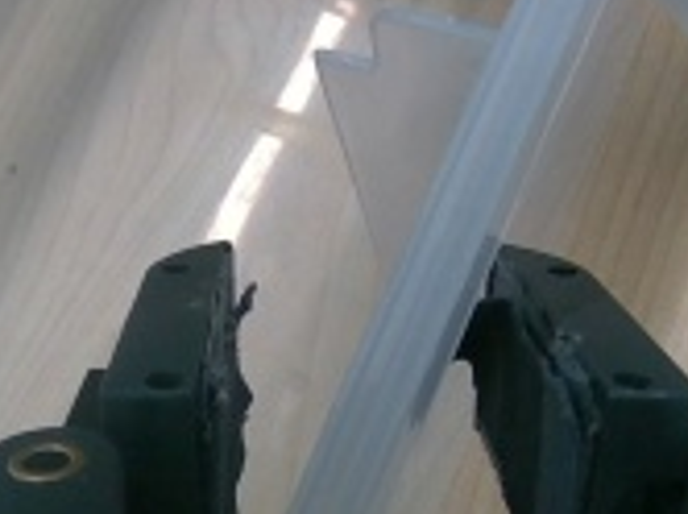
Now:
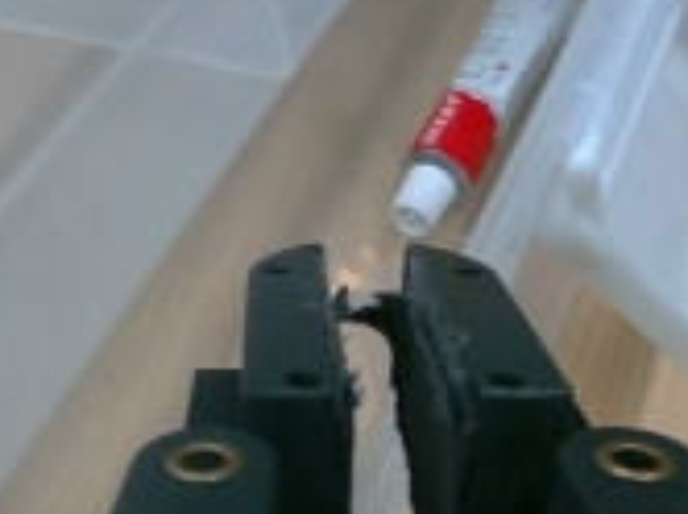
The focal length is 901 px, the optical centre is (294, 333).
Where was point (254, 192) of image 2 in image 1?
out of view
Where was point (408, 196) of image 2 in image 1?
out of view
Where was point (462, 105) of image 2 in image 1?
out of view
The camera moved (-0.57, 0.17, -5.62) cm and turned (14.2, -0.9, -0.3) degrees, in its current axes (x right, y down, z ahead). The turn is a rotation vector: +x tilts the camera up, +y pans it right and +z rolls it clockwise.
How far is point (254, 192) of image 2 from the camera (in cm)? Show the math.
In image 1: out of view, so can't triangulate
Estimated depth ≈ 29.1 cm
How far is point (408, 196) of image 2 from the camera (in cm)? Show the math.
In image 1: out of view, so can't triangulate
Estimated depth ≈ 24.9 cm
